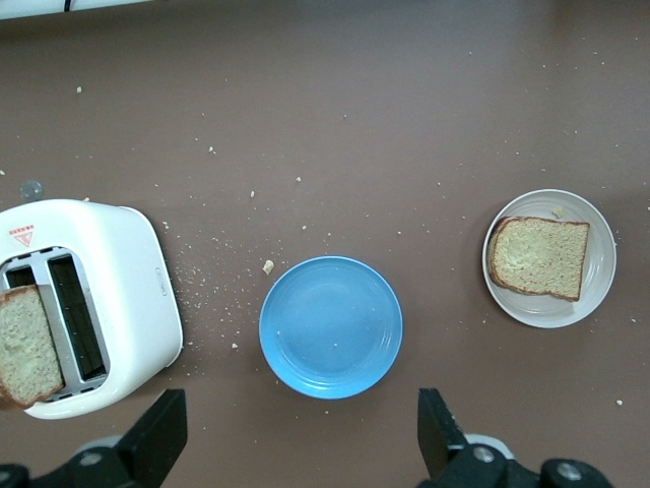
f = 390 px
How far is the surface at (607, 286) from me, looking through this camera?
Around 562 millimetres.
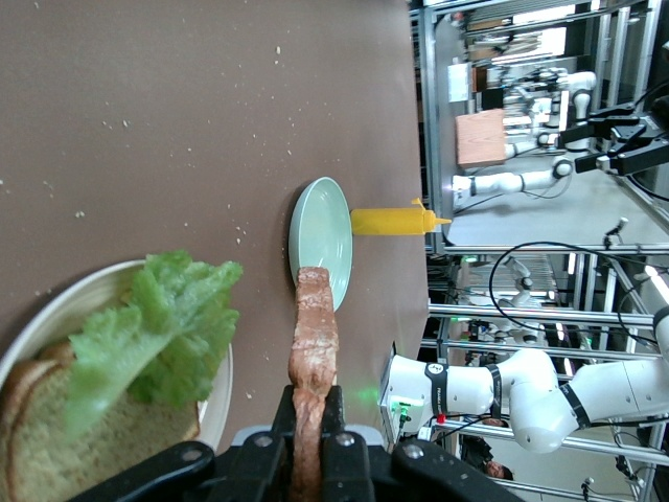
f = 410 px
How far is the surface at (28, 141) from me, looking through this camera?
Around 237 millimetres.
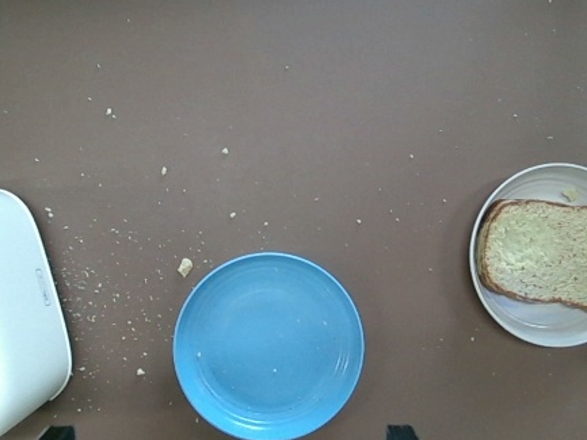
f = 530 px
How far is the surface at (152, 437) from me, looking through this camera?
Around 547 millimetres.
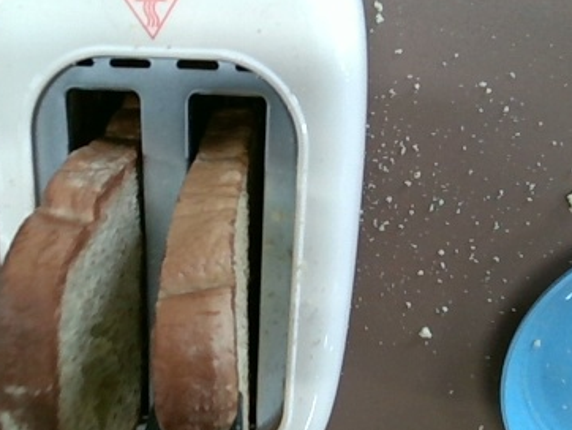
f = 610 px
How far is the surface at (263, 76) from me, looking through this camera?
Around 189 millimetres.
